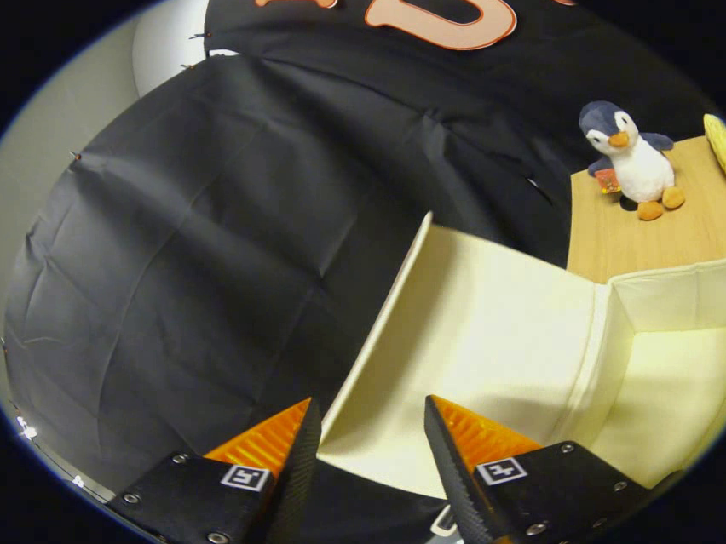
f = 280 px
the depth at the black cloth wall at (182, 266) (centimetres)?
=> 53.1 centimetres
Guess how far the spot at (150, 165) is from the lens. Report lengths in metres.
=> 0.537 metres
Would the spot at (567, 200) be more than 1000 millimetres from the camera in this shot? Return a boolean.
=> False
